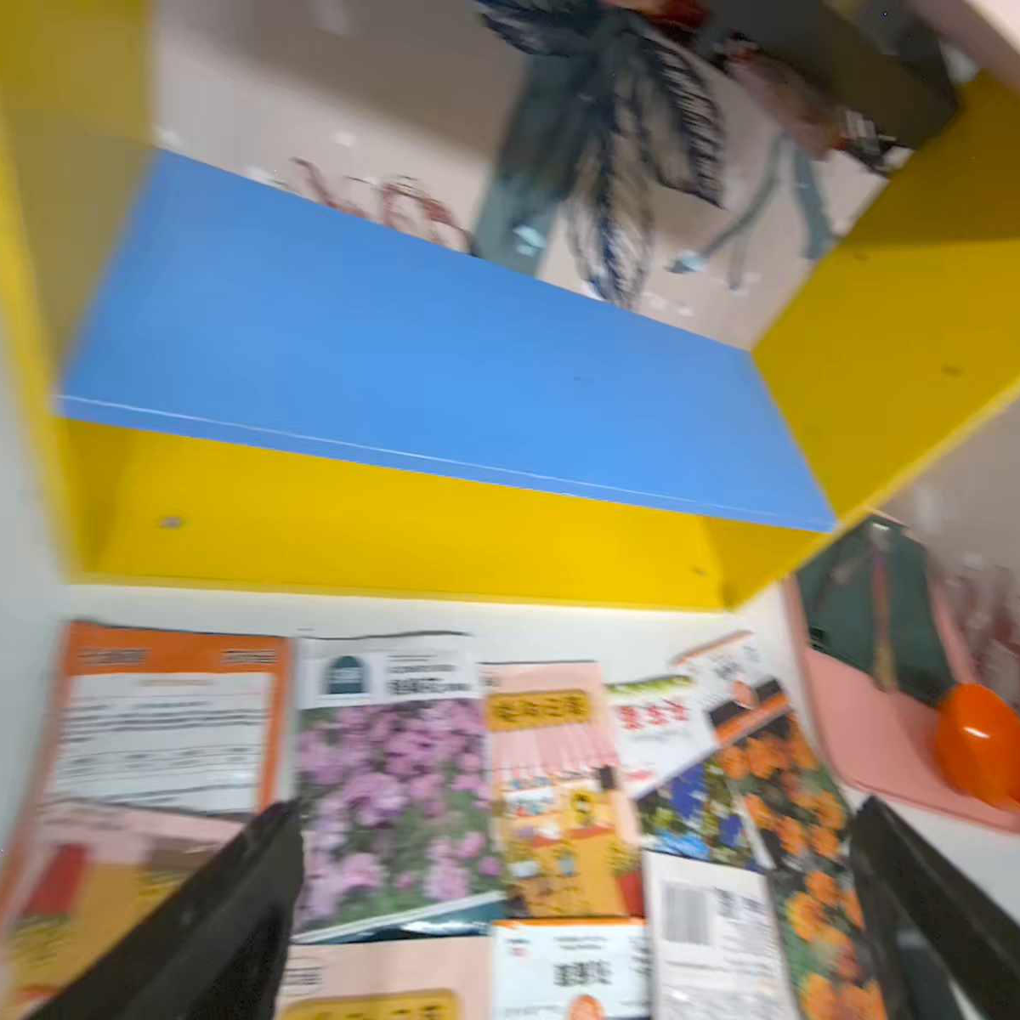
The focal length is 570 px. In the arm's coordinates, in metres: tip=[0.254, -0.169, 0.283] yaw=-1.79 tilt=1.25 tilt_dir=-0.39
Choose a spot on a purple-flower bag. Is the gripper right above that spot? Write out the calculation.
Purple-flower bag: at (388, 796)
Spot straight below the gripper: (317, 978)
Gap right in the image ≈ 0.016 m
Gap up in the image ≈ 0.077 m
Image right, in the arm's axes = (cos(yaw), sin(yaw)) = (cos(-1.79), sin(-1.79)) = (-0.217, -0.976)
Image up, in the arm's axes = (-sin(yaw), cos(yaw)) = (0.976, -0.217)
Move = gap right × image right + gap up × image up = 0.016 × (-0.217, -0.976) + 0.077 × (0.976, -0.217) = (0.072, -0.032) m
New position = tip + move = (0.254, -0.169) + (0.072, -0.032) = (0.326, -0.201) m
Length of the move = √(0.072² + (-0.032)²) = 0.079 m
Lined up (within 0.02 m)? 0.079 ≥ 0.02, so no
